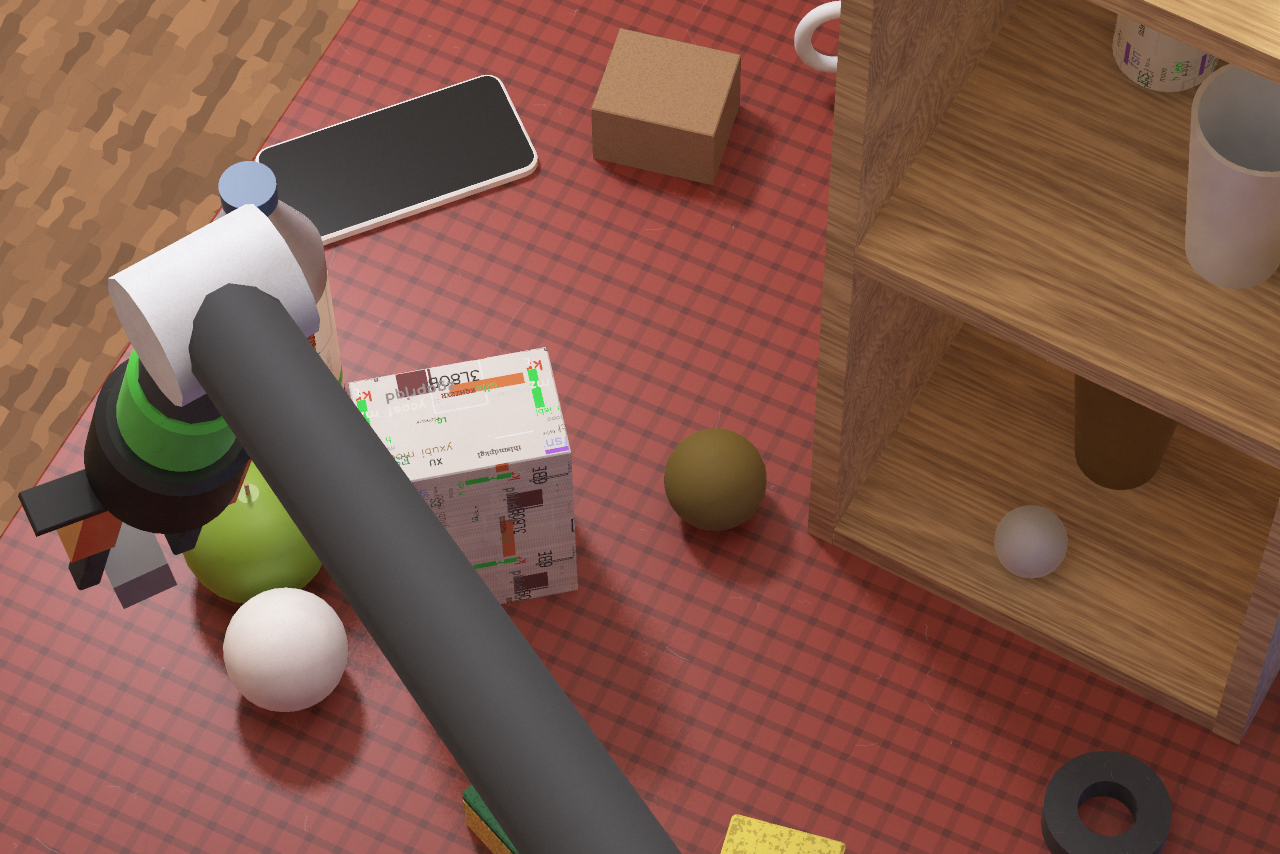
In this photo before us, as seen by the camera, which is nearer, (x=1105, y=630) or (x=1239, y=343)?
(x=1239, y=343)

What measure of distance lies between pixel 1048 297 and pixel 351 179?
538 mm

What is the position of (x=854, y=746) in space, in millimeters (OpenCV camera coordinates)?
(115, 172, 1943)

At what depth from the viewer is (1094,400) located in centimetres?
192.6

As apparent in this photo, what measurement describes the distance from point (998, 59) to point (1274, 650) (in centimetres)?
34.3

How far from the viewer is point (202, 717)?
195.5 cm

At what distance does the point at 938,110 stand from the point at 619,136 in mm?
369

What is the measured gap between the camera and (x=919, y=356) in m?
1.994

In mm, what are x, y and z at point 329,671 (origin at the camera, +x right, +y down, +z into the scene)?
(-165, 130, 1919)

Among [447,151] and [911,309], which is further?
[447,151]

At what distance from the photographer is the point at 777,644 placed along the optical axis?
197.5 cm

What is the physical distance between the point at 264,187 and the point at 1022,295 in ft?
1.326

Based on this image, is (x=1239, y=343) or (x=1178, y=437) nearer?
(x=1239, y=343)

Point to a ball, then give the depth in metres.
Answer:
[285, 649], 1.905 metres

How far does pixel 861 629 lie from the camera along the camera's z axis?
1979 millimetres

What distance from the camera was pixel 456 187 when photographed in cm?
212.2

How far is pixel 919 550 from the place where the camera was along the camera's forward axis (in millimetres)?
1986

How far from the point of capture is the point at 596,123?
2.110 m
